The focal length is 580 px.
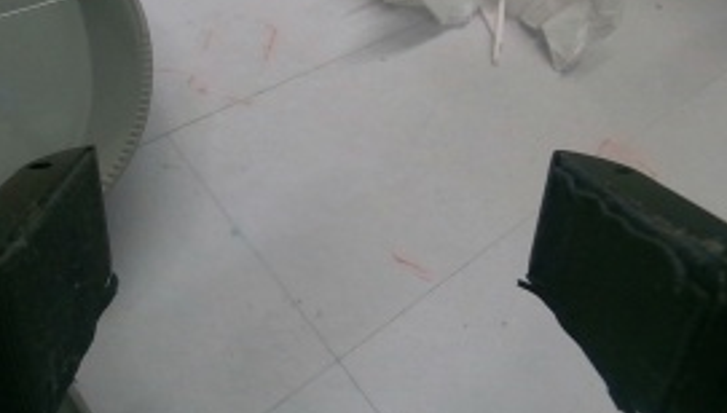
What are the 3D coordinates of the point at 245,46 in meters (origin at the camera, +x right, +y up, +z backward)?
(-0.045, 0.060, -0.218)

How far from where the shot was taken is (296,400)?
0.503 ft

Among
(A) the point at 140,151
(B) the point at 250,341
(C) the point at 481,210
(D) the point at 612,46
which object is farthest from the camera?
(D) the point at 612,46

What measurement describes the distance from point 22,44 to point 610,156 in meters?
0.222

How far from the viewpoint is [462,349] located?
17.7cm

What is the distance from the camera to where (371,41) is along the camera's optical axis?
0.240 metres

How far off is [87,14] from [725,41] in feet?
0.975

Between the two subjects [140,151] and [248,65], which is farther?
[248,65]

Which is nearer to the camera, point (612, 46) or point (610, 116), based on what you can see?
point (610, 116)

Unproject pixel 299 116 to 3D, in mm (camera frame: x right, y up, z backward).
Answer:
(-23, 32, -207)

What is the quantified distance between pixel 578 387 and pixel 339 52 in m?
0.145

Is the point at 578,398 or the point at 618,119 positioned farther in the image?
the point at 618,119

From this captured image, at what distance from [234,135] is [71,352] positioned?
122mm

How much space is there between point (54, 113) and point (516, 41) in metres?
0.191

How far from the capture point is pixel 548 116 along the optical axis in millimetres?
246

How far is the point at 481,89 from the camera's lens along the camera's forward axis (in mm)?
243

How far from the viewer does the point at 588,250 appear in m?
0.095

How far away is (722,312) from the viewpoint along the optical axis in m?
0.077

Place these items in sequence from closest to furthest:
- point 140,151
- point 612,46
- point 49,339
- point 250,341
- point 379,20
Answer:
point 49,339 → point 250,341 → point 140,151 → point 379,20 → point 612,46

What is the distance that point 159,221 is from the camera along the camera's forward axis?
169 mm

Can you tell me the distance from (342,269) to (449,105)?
0.088 metres

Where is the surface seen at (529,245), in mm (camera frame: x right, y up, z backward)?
(56, -14, -207)

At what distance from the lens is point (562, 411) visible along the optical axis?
177mm
